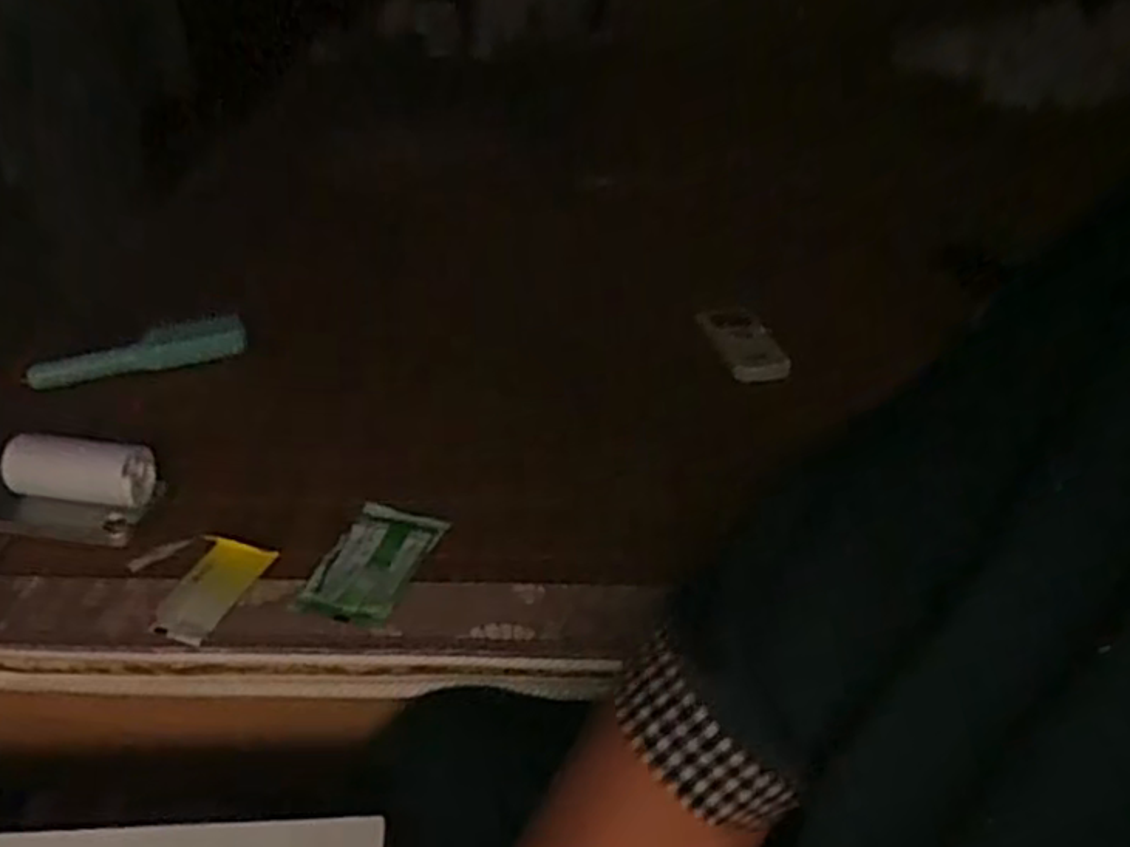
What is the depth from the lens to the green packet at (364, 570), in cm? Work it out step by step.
Edge pixels: (299, 605), (449, 523)
Physical size across the view: about 11.6 cm
Size in pixels = sqrt((449 - 299)^2 + (605 - 523)^2) = 171 px
Focal length: about 960 px
Depth = focal length * physical size / size in pixels = 960 * 11.6 / 171 = 65.1 cm
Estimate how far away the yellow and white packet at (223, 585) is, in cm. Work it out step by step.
Edge pixels: (249, 544), (166, 637)
Physical size across the view: about 8.0 cm
Size in pixels = sqrt((249 - 166)^2 + (637 - 544)^2) = 125 px
Depth = focal length * physical size / size in pixels = 960 * 8.0 / 125 = 61.4 cm
